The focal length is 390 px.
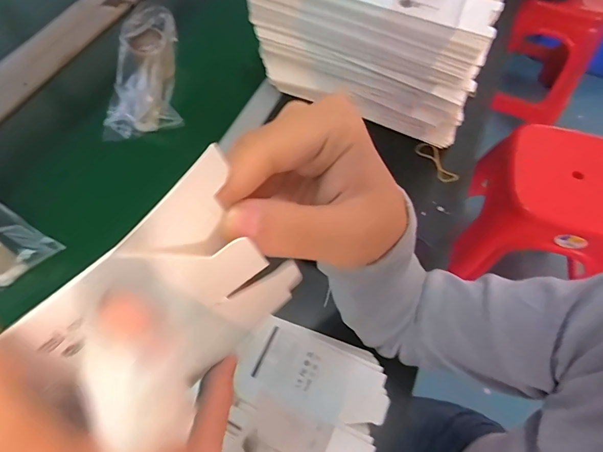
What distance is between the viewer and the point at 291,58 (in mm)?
520

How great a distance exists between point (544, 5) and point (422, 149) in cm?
100.6

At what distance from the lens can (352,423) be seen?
338mm

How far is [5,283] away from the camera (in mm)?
438

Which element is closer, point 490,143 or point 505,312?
point 505,312

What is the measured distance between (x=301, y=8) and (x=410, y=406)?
1.548ft

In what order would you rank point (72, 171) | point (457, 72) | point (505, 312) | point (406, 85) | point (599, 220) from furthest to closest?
point (599, 220) > point (72, 171) > point (406, 85) > point (457, 72) > point (505, 312)

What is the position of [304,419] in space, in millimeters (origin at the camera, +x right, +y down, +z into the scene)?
(3, 166, 337)

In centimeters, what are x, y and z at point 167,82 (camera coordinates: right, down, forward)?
(-20.0, -21.4, 58.6)

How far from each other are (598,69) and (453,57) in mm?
1646

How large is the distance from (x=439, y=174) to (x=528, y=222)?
44.8 centimetres

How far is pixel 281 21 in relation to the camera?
0.473 meters

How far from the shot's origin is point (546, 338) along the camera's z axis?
0.824ft

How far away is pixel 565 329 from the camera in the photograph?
0.240 meters

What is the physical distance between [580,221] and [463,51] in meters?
0.621

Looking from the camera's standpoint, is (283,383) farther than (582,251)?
No

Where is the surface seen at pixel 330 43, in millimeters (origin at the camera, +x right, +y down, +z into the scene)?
(35, -219, 470)

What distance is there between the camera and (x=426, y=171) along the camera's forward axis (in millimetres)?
538

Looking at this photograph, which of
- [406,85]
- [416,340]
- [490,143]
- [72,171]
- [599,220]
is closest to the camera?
[416,340]

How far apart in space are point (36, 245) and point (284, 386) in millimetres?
328

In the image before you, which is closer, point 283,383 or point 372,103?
point 283,383

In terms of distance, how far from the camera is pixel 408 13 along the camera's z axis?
406 mm

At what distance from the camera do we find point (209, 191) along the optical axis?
11.6 cm
